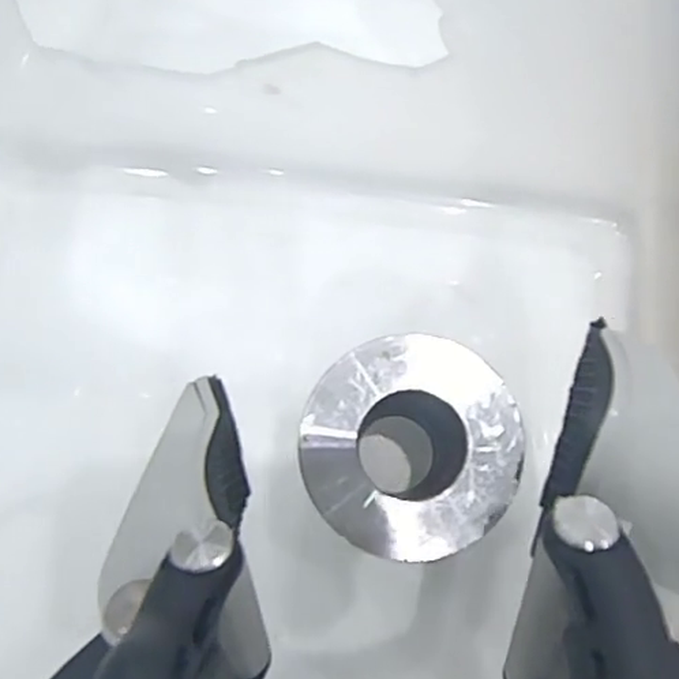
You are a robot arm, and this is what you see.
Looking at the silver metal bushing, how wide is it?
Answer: approx. 38 millimetres
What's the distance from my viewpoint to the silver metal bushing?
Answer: approx. 114 millimetres
